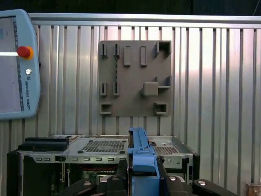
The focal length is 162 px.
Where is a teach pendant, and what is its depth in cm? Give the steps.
Location: (16, 65)
Endpoints: (20, 9), (20, 118)
Apparent size = 118 - 9 = 109 px
Physical size ≈ 28.9 cm
Distance from the camera = focal length · physical size / apparent size = 162 · 28.9 / 109 = 43.0 cm
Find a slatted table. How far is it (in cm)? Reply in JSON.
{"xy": [212, 81], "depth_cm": 46.8}
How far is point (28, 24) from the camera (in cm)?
42.6
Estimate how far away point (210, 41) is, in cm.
46.9
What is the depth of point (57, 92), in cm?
46.7
